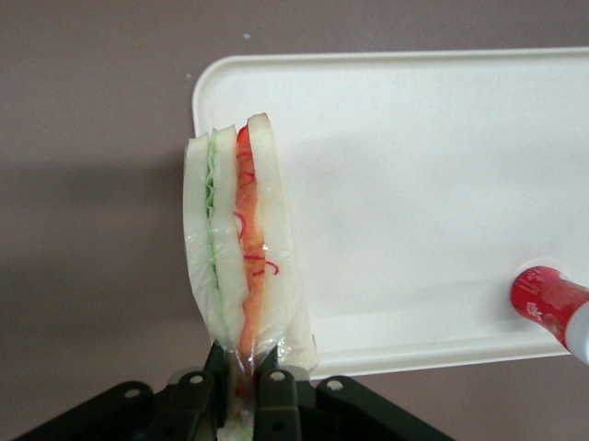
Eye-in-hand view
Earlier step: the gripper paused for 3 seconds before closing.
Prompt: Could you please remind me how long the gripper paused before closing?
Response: The gripper paused for 3 seconds before closing.

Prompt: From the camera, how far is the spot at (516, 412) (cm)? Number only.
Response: 36.5

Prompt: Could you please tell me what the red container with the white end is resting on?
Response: The red container is resting on the white tray.

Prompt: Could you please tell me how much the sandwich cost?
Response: I'm sorry, but the photo doesn't show what the sandwich cost, so I can't tell.

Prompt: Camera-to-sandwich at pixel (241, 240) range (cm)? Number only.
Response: 14.2

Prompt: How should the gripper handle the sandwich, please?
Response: Please hold it gently by its wrapping so that the soft bread isn't squashed.

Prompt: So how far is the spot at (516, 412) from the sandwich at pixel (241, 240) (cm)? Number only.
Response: 38.2

